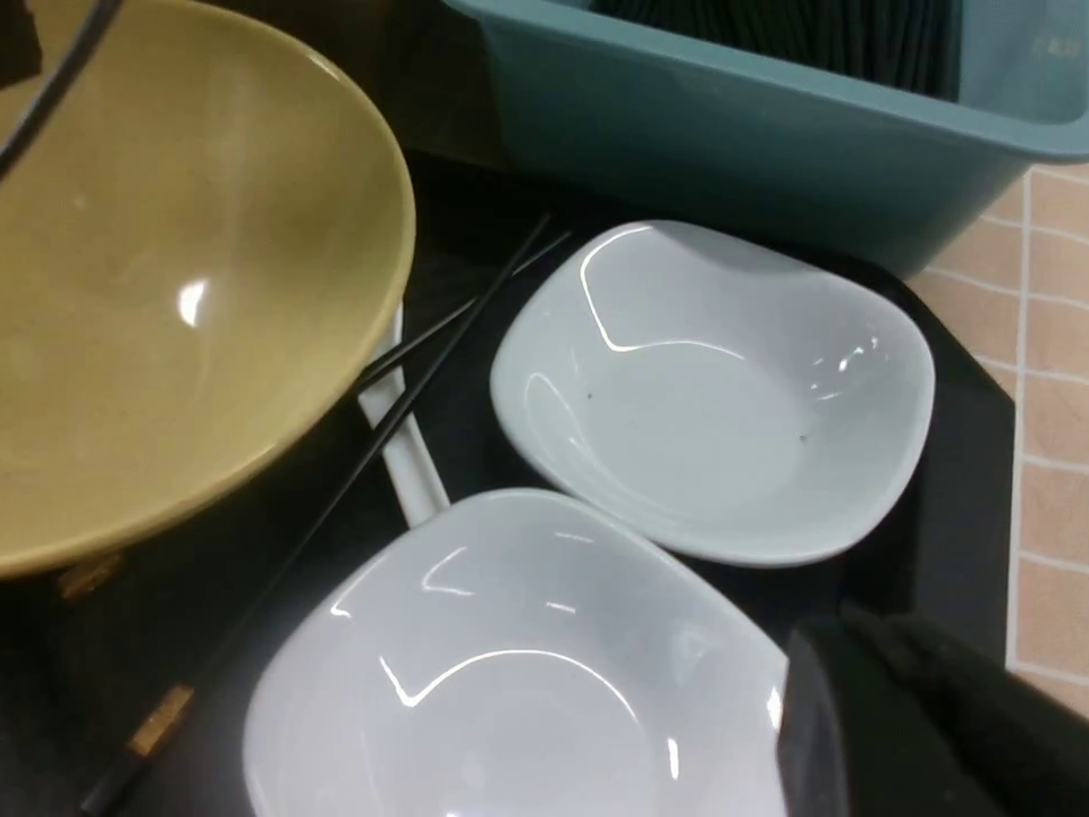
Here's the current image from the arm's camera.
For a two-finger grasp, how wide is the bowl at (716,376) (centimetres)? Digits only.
13.5

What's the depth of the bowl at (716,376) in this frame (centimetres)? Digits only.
37.3

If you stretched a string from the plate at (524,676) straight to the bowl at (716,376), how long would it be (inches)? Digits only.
5.5

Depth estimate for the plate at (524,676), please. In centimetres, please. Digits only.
29.5

